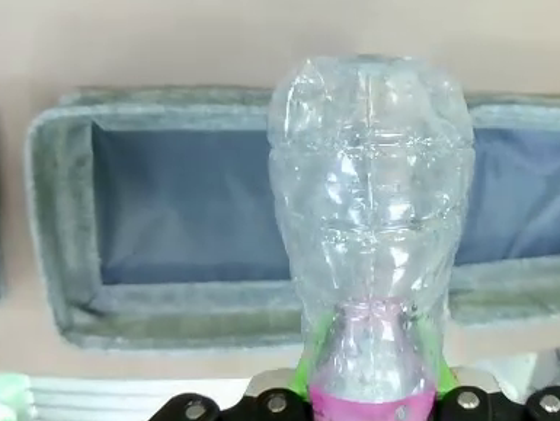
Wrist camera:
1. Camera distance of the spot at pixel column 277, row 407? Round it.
0.11 m
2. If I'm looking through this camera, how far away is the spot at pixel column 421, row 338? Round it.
0.11 m
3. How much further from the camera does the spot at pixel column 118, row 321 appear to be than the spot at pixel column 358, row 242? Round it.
0.40 m
